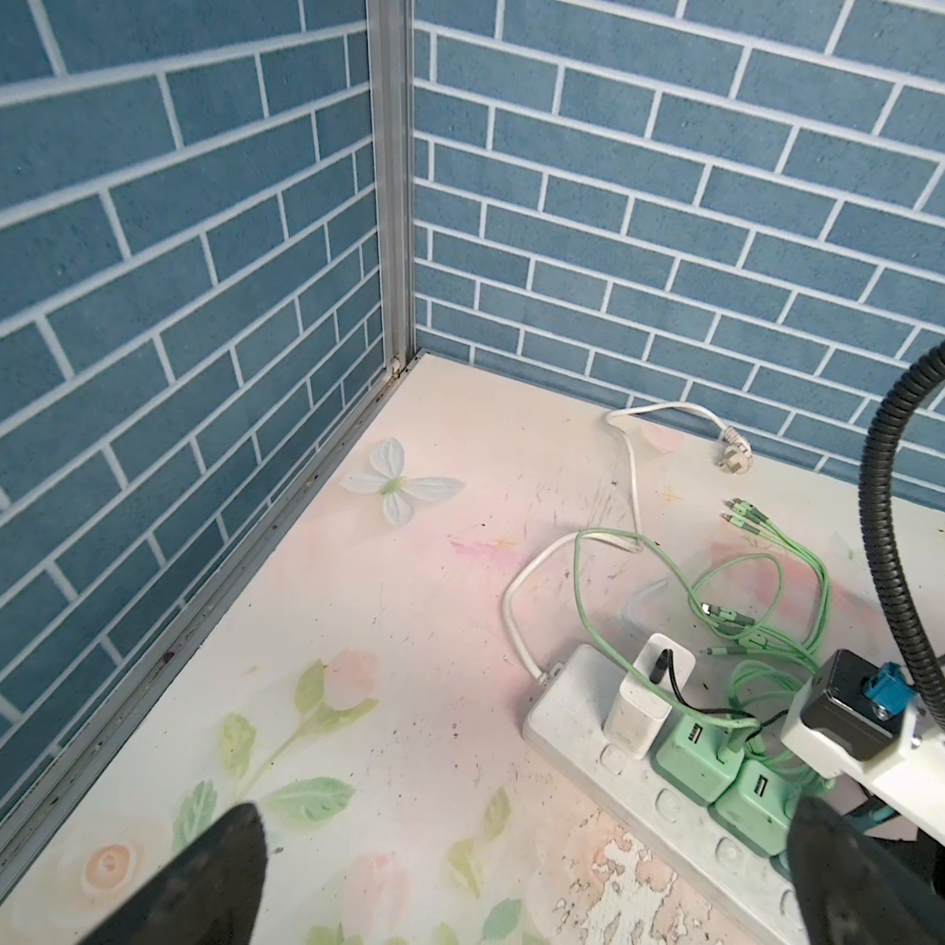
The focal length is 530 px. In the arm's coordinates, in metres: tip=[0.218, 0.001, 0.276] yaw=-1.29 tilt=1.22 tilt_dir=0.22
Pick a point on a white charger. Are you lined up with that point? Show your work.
White charger: at (639, 713)
Where the gripper would land if lowered vertically: below the image
Gap right in the image ≈ 0.110 m
Gap up in the image ≈ 0.112 m
Image right, in the arm's axes = (cos(yaw), sin(yaw)) = (cos(-1.29), sin(-1.29)) = (0.277, -0.961)
Image up, in the arm's axes = (-sin(yaw), cos(yaw)) = (0.961, 0.277)
Move = gap right * image right + gap up * image up = 0.110 * (0.277, -0.961) + 0.112 * (0.961, 0.277) = (0.138, -0.075) m
New position = tip + move = (0.218, 0.001) + (0.138, -0.075) = (0.356, -0.074) m
Length of the move = sqrt(0.138^2 + (-0.075)^2) = 0.157 m
Lined up (within 0.02 m)? 0.157 >= 0.02, so no
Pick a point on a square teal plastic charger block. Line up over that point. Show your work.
Square teal plastic charger block: at (696, 762)
Where the gripper would land if lowered vertically: below the image
Gap right in the image ≈ 0.144 m
Gap up in the image ≈ 0.088 m
Image right, in the arm's axes = (cos(yaw), sin(yaw)) = (cos(-1.29), sin(-1.29)) = (0.277, -0.961)
Image up, in the arm's axes = (-sin(yaw), cos(yaw)) = (0.961, 0.277)
Move = gap right * image right + gap up * image up = 0.144 * (0.277, -0.961) + 0.088 * (0.961, 0.277) = (0.124, -0.114) m
New position = tip + move = (0.218, 0.001) + (0.124, -0.114) = (0.342, -0.113) m
Length of the move = sqrt(0.124^2 + (-0.114)^2) = 0.168 m
Lined up to begin with (within 0.02 m)? 0.168 >= 0.02, so no
